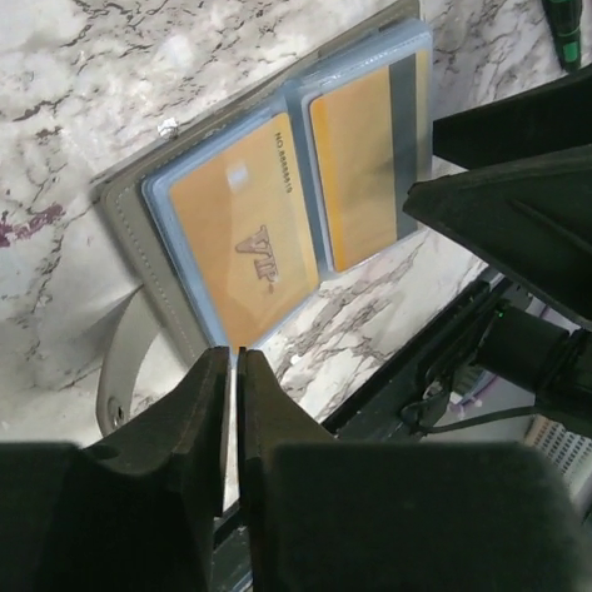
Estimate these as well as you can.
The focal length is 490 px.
**Question:** What is the depth gap between the gripper fingertips and the gold credit card at (240,204), along the approach direction only?
a) 9 centimetres
b) 6 centimetres
**Answer:** b

